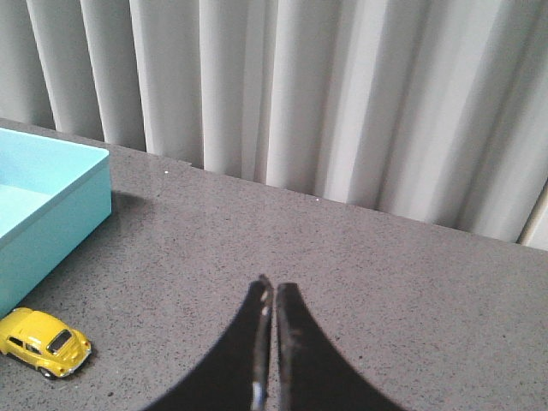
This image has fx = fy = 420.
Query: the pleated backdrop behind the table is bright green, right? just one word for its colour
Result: white
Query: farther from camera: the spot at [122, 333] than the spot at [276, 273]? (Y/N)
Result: N
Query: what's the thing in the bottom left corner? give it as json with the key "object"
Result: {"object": "yellow toy car"}
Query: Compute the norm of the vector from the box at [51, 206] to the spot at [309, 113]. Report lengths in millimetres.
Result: Around 384 millimetres
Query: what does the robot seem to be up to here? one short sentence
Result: it's probably going to pick up the small yellow item and put it in the light blue bin.
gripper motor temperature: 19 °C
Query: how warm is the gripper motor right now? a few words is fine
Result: it's at 19 °c
